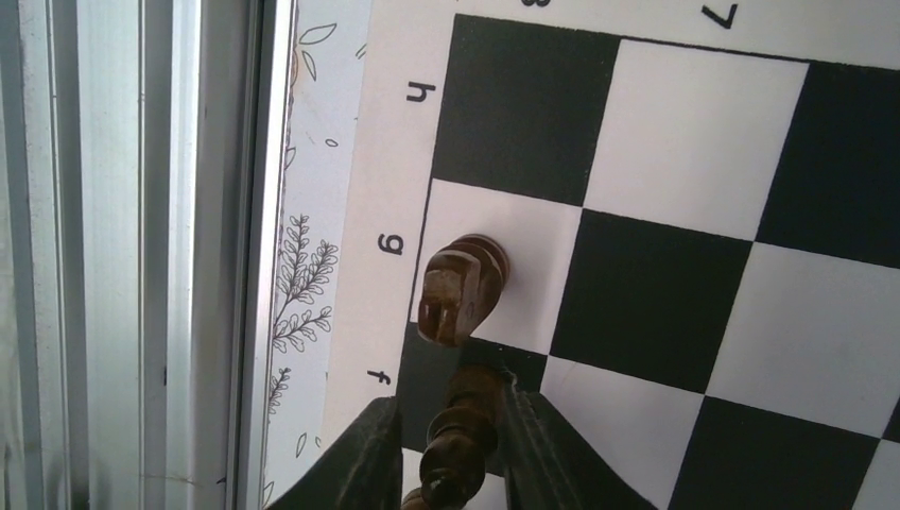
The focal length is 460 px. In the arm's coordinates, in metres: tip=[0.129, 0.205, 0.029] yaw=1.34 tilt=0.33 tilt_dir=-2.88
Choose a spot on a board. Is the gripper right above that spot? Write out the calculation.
Board: at (657, 140)
Spot straight below the gripper: (461, 421)
Offset right in the picture ≈ 0.041 m
Offset up in the picture ≈ 0.058 m
Picture right, in the arm's axes = (cos(yaw), sin(yaw)) = (cos(1.34), sin(1.34)) = (0.229, 0.973)
Picture up, in the arm's axes = (-sin(yaw), cos(yaw)) = (-0.973, 0.229)
Move = offset right * picture right + offset up * picture up = 0.041 * (0.229, 0.973) + 0.058 * (-0.973, 0.229) = (-0.047, 0.053) m
Goal = tip + move = (0.129, 0.205) + (-0.047, 0.053) = (0.082, 0.258) m
Length of the move = sqrt((-0.047)^2 + 0.053^2) = 0.071 m
Lined up (within 0.02 m)? 0.071 >= 0.02, so no
